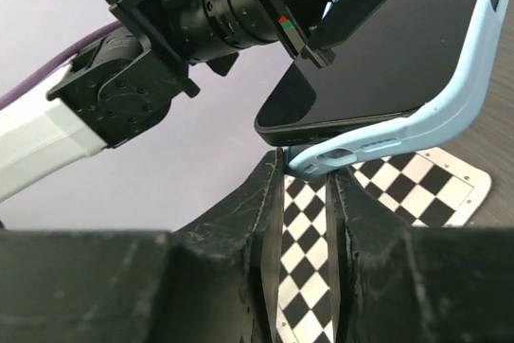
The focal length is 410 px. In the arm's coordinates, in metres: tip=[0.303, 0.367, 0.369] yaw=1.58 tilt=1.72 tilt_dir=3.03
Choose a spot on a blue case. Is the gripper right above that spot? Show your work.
Blue case: at (407, 135)
Going straight down, the gripper lands at: (305, 164)
Gap right in the image ≈ 0.047 m
Gap up in the image ≈ -0.033 m (measured parallel to the ground, though from here the point appears above the landing spot)
Image right, in the arm's axes = (cos(yaw), sin(yaw)) = (cos(1.58), sin(1.58)) = (-0.009, 1.000)
Image up, in the arm's axes = (-sin(yaw), cos(yaw)) = (-1.000, -0.009)
Move = gap right × image right + gap up × image up = 0.047 × (-0.009, 1.000) + (-0.033) × (-1.000, -0.009) = (0.033, 0.047) m
Target = tip + move = (0.303, 0.367) + (0.033, 0.047) = (0.336, 0.414) m
Length of the move = √(0.033² + 0.047²) = 0.057 m
Lined up (within 0.02 m)? 0.057 ≥ 0.02, so no
